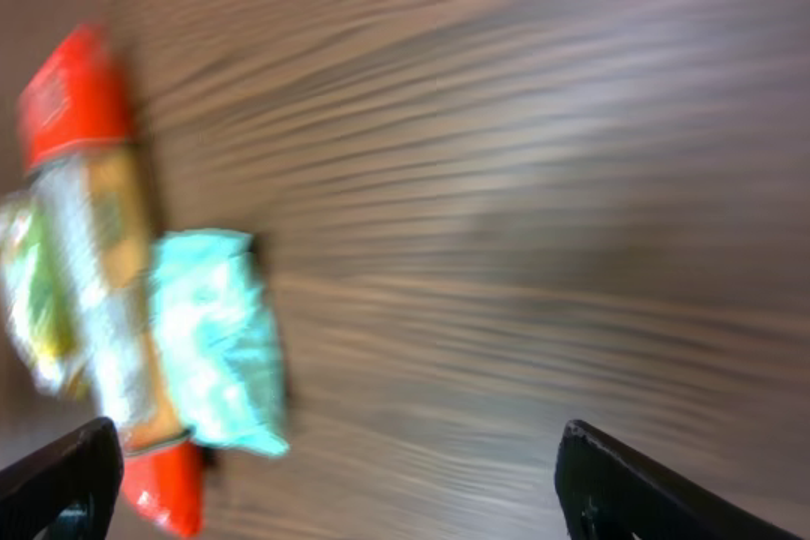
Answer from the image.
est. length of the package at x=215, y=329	126 millimeters
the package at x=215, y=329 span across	71 millimeters
